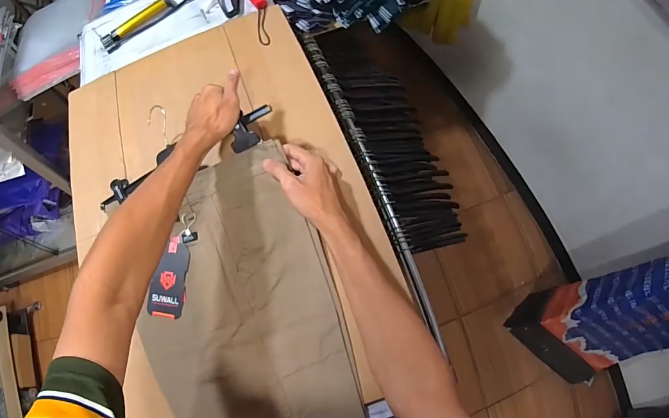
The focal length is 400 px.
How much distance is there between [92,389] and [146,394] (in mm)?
334

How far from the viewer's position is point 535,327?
135.0cm

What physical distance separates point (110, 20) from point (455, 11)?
3.938 feet

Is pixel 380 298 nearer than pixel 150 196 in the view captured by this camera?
No

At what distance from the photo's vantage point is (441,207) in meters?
0.911

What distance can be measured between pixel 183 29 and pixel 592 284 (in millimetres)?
1395

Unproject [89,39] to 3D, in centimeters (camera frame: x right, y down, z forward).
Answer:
(-55.6, -40.1, 72.5)

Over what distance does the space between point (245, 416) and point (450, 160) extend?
1425mm

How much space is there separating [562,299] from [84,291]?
1.397 metres

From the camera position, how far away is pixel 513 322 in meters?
1.423

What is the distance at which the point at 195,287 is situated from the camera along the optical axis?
548 mm

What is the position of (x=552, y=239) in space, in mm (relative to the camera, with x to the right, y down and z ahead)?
(957, 135, 1518)

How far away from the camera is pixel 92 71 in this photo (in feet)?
2.367

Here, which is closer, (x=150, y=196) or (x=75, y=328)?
(x=75, y=328)

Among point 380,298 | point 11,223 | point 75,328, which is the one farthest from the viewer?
point 11,223

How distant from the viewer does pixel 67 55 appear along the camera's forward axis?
2.665 ft

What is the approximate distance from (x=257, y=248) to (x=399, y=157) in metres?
0.491

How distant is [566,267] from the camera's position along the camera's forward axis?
1447mm

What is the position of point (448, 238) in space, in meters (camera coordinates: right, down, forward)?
(0.266, 0.068, 0.885)

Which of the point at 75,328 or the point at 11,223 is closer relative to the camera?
the point at 75,328

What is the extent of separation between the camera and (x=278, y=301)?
1.759 ft

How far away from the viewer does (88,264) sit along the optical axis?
0.995ft

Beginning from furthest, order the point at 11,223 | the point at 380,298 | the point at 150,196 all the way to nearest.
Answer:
the point at 11,223
the point at 380,298
the point at 150,196
